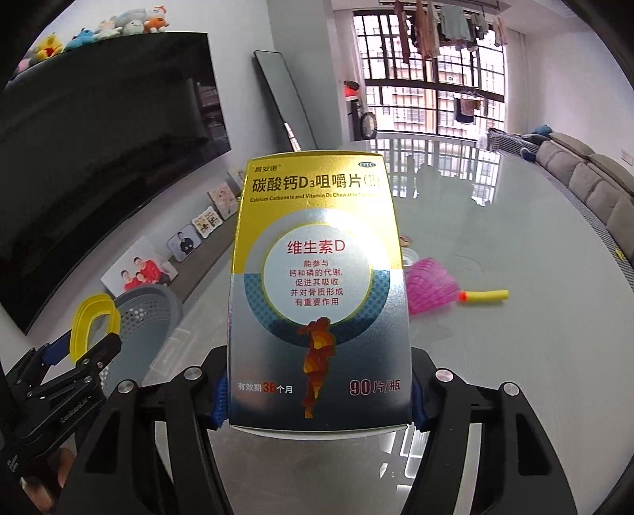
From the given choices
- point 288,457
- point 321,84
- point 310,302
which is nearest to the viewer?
point 310,302

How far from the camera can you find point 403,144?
82.8cm

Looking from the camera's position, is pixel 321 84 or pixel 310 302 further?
pixel 321 84

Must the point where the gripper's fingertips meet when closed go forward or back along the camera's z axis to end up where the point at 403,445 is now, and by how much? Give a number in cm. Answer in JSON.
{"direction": "forward", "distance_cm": 2.5}

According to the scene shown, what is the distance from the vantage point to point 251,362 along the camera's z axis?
0.253 ft

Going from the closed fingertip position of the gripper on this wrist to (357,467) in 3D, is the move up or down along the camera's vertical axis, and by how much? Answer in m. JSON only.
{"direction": "down", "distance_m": 0.122}

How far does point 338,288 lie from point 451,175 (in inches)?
24.98

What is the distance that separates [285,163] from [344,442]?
0.205 meters

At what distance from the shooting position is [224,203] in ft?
4.190

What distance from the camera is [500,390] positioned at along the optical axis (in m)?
0.060

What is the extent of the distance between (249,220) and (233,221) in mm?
1271

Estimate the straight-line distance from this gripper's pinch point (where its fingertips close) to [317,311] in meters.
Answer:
0.052

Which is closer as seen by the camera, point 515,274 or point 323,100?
point 515,274

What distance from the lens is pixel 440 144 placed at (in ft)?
2.686

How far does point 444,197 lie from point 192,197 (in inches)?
47.76

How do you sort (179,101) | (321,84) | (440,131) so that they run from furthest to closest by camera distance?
(440,131)
(321,84)
(179,101)

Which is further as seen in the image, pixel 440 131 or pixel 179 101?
pixel 440 131

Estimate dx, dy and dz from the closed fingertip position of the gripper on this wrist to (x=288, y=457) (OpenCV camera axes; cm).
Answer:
(-2.6, 12.0, 2.9)

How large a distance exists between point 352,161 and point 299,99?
225.6cm

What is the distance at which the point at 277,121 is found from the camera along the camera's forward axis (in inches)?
72.53

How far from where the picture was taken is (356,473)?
5.61 inches

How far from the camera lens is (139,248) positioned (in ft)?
2.768

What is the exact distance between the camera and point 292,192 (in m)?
0.097

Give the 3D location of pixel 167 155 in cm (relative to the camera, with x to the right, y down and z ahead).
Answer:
(-69.6, -52.8, 87.2)

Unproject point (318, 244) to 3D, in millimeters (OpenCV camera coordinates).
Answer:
(0, -10, 89)

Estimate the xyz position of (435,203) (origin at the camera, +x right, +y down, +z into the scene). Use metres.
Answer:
(0.235, -0.134, 0.437)

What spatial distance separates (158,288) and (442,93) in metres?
4.056
